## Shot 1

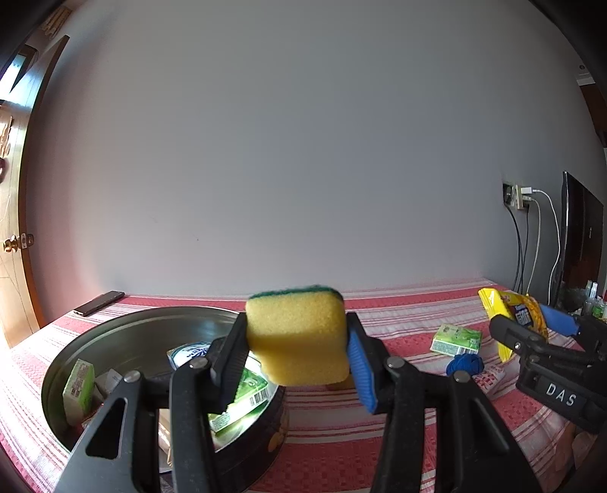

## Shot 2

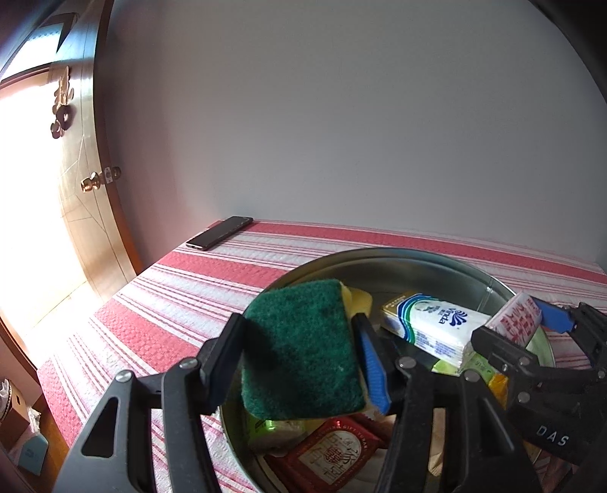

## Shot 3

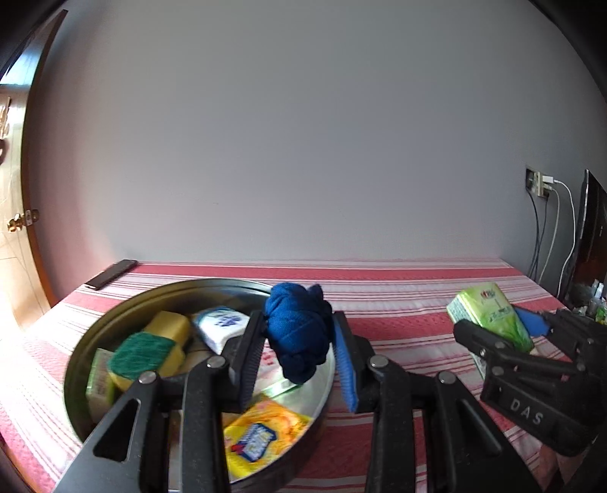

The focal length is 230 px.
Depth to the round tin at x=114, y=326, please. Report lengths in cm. Around 17.4 centimeters.
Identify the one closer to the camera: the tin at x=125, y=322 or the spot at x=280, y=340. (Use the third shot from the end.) The spot at x=280, y=340 is closest.
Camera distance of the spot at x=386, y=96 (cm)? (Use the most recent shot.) The depth is 31.4 centimeters.
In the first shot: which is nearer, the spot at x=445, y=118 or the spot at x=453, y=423 The spot at x=453, y=423 is nearer the lens.
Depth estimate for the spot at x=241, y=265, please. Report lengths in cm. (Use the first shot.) I'd estimate 45.7 centimeters.
